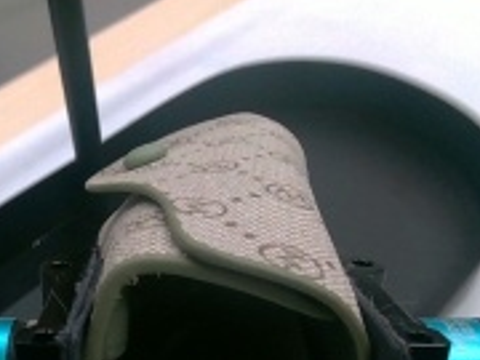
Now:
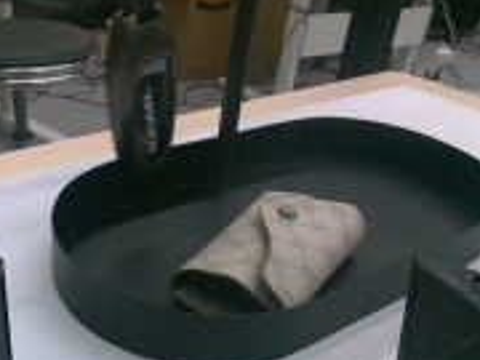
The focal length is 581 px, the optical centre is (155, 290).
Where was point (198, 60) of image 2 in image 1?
out of view
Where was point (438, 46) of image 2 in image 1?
out of view
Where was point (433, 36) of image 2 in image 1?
out of view
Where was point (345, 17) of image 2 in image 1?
out of view
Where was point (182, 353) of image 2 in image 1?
out of view
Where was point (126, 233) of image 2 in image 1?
out of view
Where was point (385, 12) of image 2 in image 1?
out of view
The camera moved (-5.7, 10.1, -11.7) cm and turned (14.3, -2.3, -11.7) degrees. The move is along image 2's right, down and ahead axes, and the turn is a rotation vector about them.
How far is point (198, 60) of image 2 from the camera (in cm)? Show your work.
Same point in image 1: out of view, so can't triangulate
Depth by eye ≈ 256.8 cm
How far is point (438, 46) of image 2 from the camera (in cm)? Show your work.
Same point in image 1: out of view, so can't triangulate
Depth by eye ≈ 335.7 cm
